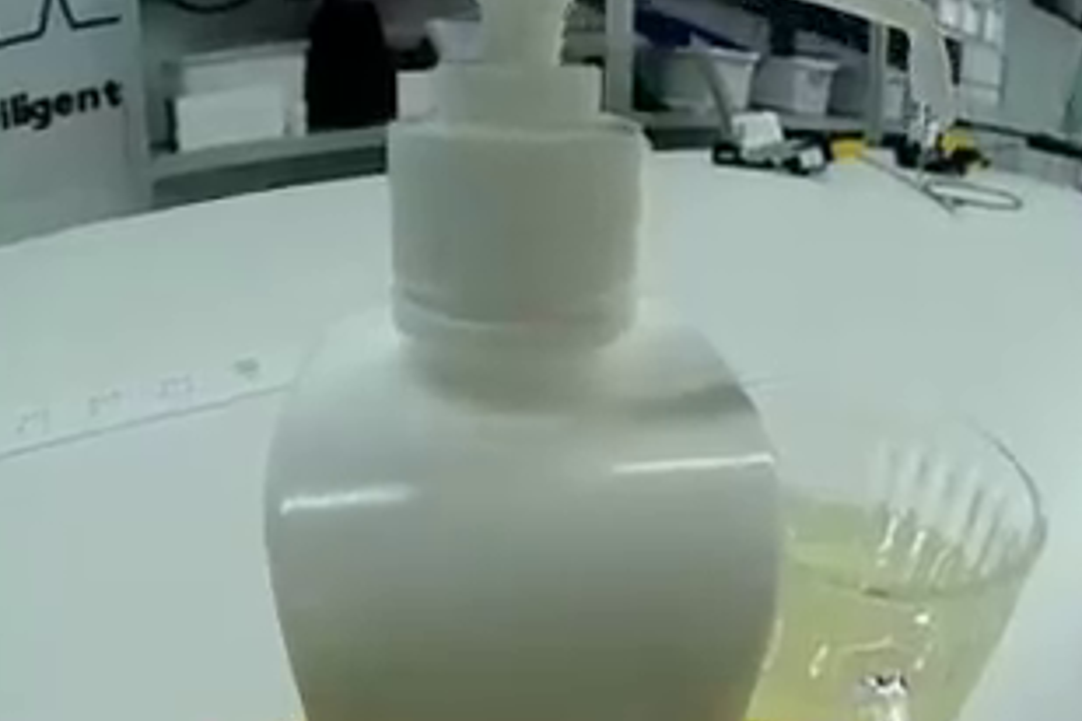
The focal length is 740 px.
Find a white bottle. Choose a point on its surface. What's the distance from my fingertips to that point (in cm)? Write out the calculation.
Where the fingertips would meet: pixel (512, 698), depth ≈ 12.4 cm
White bottle: pixel (523, 477), depth ≈ 7.3 cm
Ahead = object depth − fingertip depth = 7.3 − 12.4 = -5.1 cm
Right of the fingertips ≈ 0.2 cm
Down from the fingertips ≈ -4.4 cm
Distance = √(ahead² + right² + down²) = √((-5.1)² + 0.2² + (-4.4)²) = 6.7 cm
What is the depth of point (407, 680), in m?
0.075
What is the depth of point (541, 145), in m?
0.069
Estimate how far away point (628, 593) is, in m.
0.073
